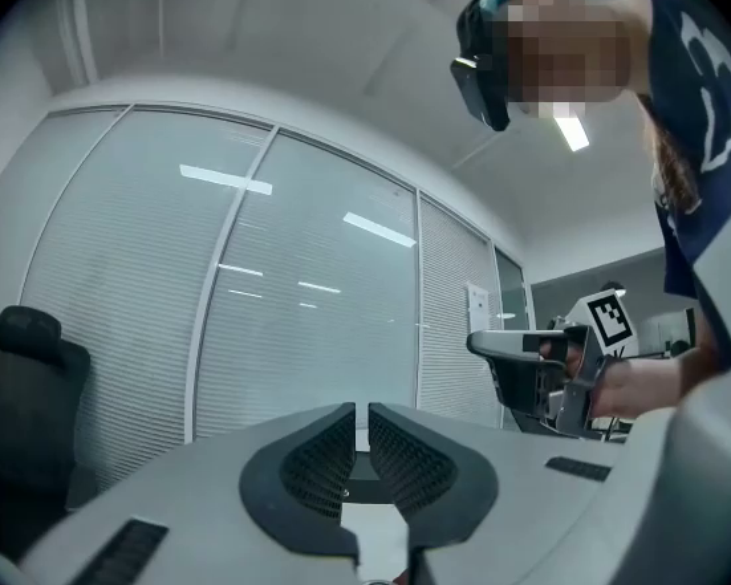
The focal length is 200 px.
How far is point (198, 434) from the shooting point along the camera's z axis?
1.780 feet

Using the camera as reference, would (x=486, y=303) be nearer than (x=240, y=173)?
No

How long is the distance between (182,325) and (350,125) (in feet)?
5.790

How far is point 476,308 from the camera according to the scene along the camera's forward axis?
1503 millimetres

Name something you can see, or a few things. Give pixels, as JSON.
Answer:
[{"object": "black chair", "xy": [23, 395]}]

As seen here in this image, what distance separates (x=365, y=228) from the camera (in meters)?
1.160

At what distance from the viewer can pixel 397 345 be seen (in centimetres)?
106.3

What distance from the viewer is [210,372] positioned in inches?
25.09

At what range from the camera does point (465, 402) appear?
121.6 centimetres

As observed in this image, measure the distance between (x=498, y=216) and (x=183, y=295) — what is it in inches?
124.21

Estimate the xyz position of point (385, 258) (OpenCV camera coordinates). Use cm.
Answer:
(11.7, -20.5, 117.5)

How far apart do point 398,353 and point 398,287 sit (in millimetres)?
382

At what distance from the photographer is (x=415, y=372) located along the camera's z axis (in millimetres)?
1076

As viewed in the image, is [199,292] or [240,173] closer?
[199,292]

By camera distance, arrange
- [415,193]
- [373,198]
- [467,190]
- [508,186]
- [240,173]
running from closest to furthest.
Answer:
[240,173]
[373,198]
[415,193]
[467,190]
[508,186]

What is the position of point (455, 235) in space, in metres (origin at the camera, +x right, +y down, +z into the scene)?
(0.785, -0.507, 1.648)

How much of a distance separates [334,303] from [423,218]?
1001 millimetres

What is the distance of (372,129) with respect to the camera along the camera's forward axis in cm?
149.9
